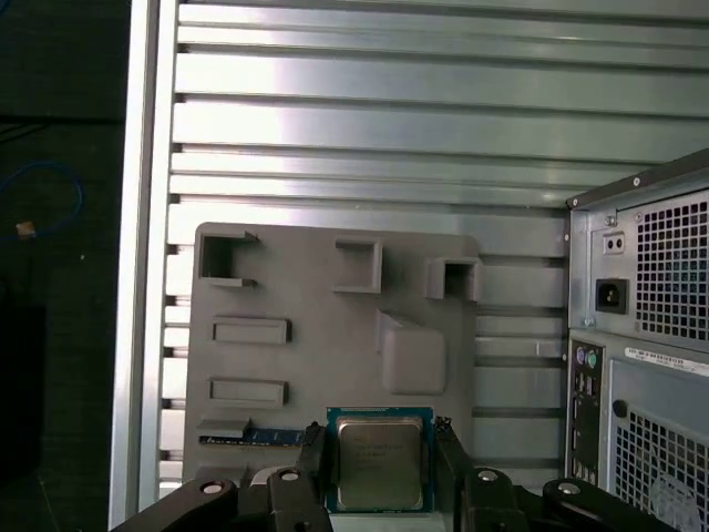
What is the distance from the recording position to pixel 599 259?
1.058 ft

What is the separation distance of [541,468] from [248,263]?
0.279 m

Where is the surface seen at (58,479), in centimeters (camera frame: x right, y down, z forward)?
(-78.8, 55.2, 115.0)

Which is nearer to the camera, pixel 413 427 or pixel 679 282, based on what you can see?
pixel 413 427

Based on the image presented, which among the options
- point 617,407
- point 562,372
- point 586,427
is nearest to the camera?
point 617,407

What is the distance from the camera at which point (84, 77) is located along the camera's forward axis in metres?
1.183

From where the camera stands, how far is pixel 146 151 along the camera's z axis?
1.126 ft

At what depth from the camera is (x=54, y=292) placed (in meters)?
1.168

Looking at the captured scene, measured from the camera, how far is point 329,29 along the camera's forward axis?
0.347 m

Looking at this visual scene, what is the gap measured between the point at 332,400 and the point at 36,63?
137.3 cm

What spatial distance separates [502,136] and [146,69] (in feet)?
0.940

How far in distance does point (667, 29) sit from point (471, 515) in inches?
16.86

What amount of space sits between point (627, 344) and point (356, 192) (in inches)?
8.37

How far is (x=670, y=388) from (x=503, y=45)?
0.276 metres

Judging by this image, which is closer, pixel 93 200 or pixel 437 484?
pixel 437 484

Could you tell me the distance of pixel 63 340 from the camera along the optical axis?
116.3cm

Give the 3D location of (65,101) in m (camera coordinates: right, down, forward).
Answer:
(-0.787, -0.463, 1.180)

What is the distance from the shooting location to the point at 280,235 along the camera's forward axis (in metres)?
0.336

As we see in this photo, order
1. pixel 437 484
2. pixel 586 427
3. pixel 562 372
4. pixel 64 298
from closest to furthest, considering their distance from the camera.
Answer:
pixel 437 484
pixel 586 427
pixel 562 372
pixel 64 298

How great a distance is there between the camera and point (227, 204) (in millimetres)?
343

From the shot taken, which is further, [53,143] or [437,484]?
[53,143]

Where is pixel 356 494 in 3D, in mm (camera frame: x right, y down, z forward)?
(0, 75, 146)

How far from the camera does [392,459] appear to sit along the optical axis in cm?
14.7
